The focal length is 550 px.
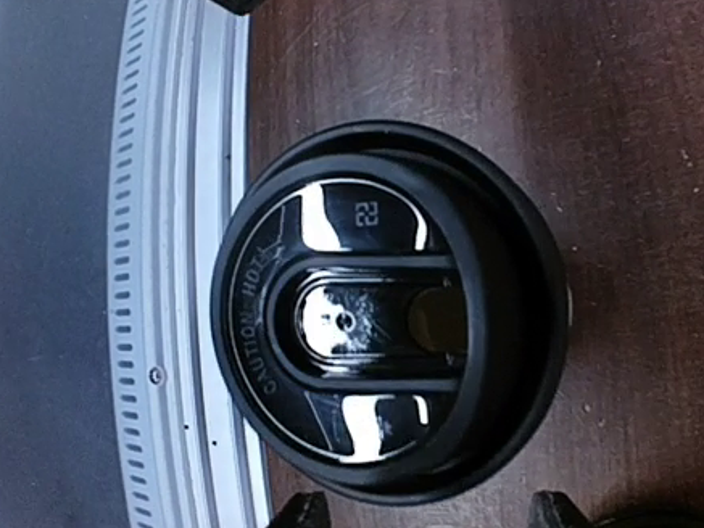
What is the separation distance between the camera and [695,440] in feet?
0.570

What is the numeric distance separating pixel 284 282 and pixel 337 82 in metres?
0.179

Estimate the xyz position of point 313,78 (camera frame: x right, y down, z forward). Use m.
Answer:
(-0.022, -0.097, 0.275)

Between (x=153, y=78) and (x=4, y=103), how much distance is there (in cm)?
27.6

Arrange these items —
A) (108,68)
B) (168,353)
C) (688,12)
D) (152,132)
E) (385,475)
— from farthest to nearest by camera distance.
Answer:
(108,68) > (152,132) > (168,353) > (688,12) > (385,475)

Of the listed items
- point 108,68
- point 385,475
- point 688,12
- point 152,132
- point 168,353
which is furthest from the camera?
point 108,68

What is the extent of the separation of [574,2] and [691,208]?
105 millimetres

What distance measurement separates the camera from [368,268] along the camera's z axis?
0.108m

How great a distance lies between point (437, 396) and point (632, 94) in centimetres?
16.4

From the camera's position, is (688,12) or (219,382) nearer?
(688,12)

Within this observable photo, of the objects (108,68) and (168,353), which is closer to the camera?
(168,353)

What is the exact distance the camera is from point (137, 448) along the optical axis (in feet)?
1.069

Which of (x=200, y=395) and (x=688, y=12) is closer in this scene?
(x=688, y=12)

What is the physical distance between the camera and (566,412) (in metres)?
0.201

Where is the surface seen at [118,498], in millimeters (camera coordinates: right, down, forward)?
(-166, 163, 337)

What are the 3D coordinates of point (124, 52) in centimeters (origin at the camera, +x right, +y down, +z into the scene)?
(-17.4, -15.4, 36.6)

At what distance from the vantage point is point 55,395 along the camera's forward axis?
1.250ft

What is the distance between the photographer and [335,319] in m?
0.111

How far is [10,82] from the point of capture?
479 millimetres

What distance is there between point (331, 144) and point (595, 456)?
0.161 meters

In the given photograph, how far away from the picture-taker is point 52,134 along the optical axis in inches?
16.17

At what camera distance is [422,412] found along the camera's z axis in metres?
0.102

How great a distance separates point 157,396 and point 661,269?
0.929ft
